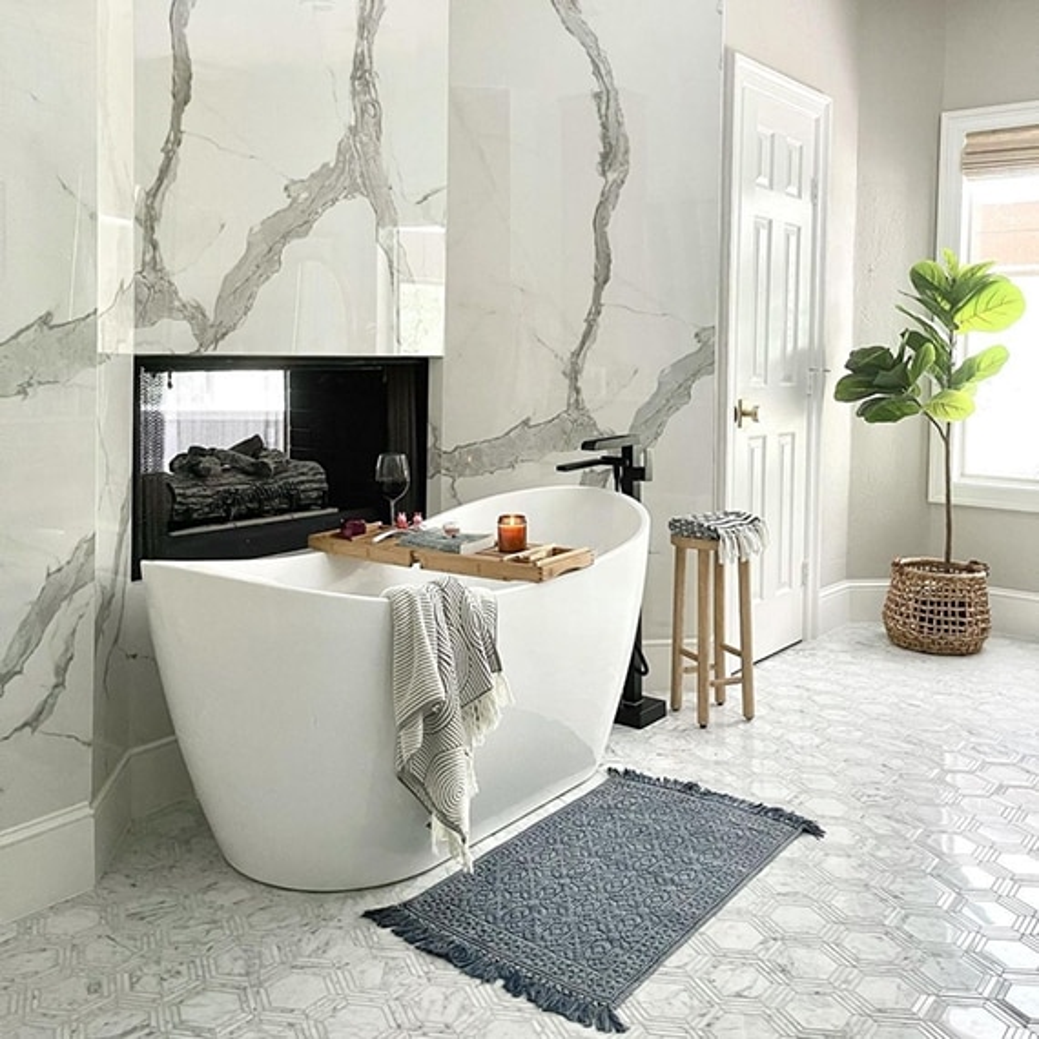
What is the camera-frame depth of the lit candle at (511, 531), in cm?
328.9
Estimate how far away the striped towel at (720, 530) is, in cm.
410.2
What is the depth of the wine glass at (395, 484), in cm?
353.5
